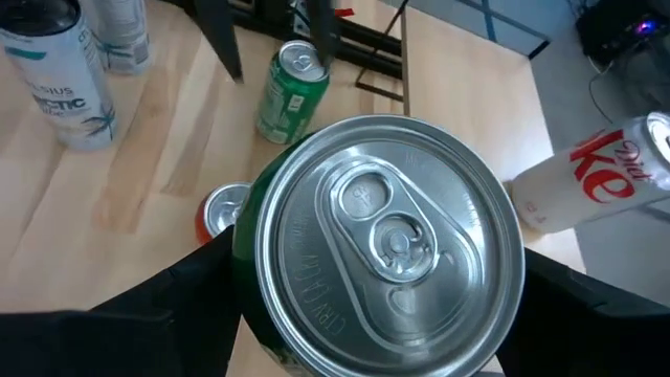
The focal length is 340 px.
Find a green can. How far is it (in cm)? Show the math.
Location: (298, 78)
Opposite edges: (267, 80), (316, 105)
Apparent size = sqrt((316 - 267)^2 + (105 - 80)^2) = 55 px
True size ≈ 5.6 cm
Distance = focal length * true size / apparent size = 340 * 5.6 / 55 = 34.6 cm
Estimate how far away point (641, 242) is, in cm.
205.2
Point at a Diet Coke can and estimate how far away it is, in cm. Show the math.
Location: (605, 176)
Opposite edges: (585, 140), (609, 214)
Apparent size = sqrt((609 - 585)^2 + (214 - 140)^2) = 78 px
True size ≈ 6.2 cm
Distance = focal length * true size / apparent size = 340 * 6.2 / 78 = 27.0 cm
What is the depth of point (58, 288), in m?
0.296
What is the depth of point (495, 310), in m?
0.065
